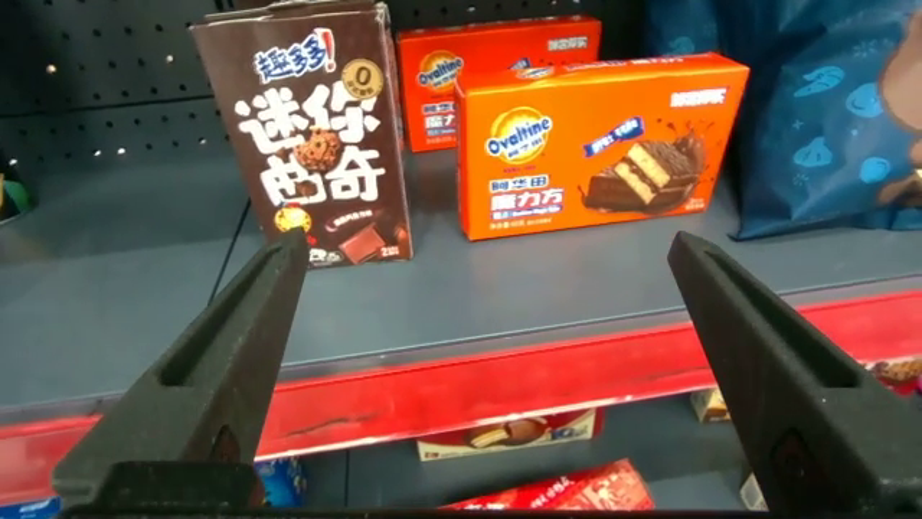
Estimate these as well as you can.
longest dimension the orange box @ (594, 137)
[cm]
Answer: 17.3 cm
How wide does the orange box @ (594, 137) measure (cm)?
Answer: 10.4 cm
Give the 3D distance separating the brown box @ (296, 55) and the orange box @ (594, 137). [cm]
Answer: 17.1 cm
